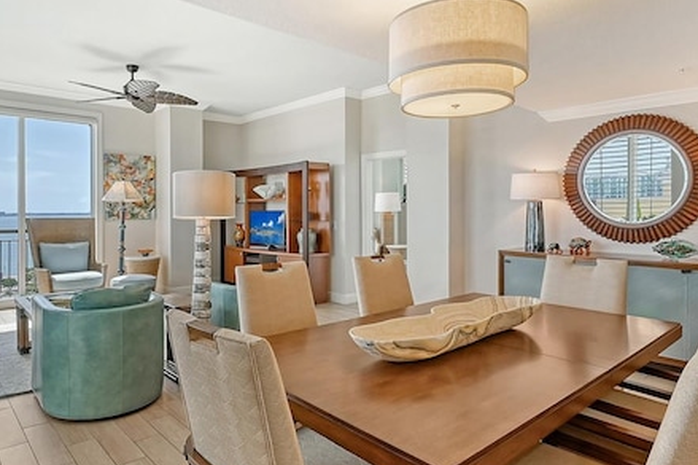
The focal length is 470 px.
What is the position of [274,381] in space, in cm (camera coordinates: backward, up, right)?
(-101, -32, -16)

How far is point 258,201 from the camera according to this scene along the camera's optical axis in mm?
6663

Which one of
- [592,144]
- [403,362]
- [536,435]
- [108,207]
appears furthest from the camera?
[108,207]

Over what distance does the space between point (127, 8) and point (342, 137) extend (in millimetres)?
3099

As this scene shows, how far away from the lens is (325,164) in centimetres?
598

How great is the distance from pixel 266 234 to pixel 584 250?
3911mm

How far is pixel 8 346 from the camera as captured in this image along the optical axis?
393 centimetres

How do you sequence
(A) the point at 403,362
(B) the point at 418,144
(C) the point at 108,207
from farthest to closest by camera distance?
(C) the point at 108,207 > (B) the point at 418,144 > (A) the point at 403,362

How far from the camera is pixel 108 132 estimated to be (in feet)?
20.0

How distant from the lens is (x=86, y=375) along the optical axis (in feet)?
8.54

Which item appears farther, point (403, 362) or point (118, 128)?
point (118, 128)

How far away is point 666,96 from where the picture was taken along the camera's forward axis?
3872 millimetres

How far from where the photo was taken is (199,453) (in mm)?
1272

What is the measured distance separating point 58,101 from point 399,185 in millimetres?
4522

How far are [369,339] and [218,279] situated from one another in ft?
19.4

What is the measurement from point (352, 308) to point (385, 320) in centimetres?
367

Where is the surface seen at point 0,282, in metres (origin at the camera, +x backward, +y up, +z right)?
(-5.55, -0.63, -4.42)

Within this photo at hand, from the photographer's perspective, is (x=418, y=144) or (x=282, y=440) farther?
(x=418, y=144)

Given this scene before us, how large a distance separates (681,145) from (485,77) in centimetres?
278

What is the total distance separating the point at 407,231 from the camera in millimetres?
5231

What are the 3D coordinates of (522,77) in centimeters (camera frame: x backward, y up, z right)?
(-200, 65, 71)

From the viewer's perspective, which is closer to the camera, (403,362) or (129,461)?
(403,362)

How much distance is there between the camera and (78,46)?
3.98 metres
